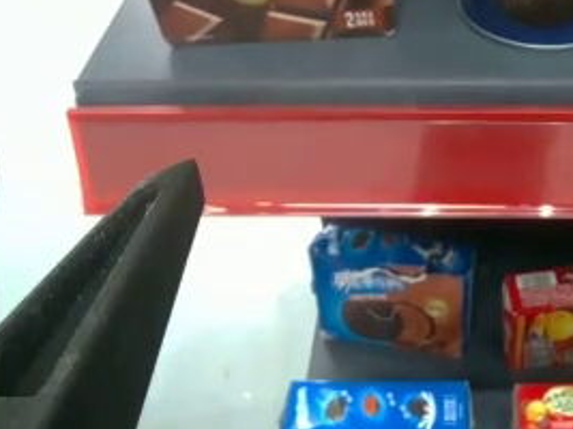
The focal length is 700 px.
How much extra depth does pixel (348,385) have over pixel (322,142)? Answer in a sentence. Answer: My estimate is 9.5 inches.
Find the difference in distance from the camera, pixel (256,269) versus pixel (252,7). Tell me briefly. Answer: Something like 39.8 inches.
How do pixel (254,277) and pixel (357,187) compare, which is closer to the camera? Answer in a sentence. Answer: The closer one is pixel (357,187).
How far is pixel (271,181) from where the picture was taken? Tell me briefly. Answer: Close to 9.8 inches.
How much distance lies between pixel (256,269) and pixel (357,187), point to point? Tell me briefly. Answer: Best guess: 40.3 inches.
